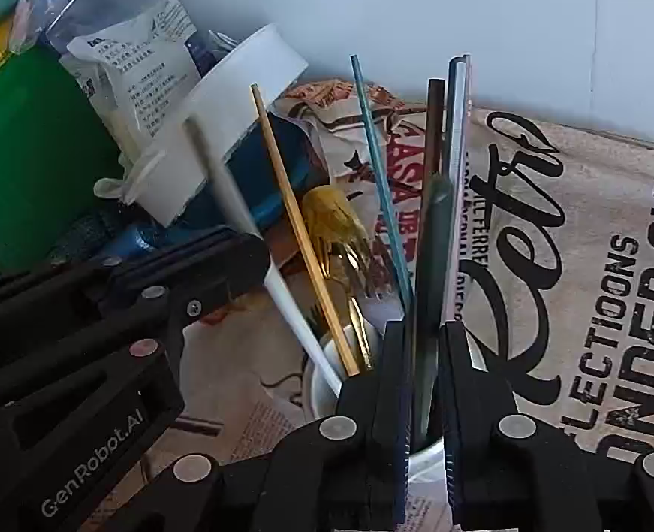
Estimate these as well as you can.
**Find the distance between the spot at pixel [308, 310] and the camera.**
About 36.8cm

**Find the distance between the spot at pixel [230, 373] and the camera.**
About 36.1cm

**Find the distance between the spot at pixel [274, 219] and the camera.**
About 38.9cm

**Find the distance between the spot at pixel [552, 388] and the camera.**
About 26.8cm

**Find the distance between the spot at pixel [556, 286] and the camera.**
About 30.3cm

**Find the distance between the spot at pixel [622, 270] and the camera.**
About 28.8cm

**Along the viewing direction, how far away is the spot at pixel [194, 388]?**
About 36.5cm

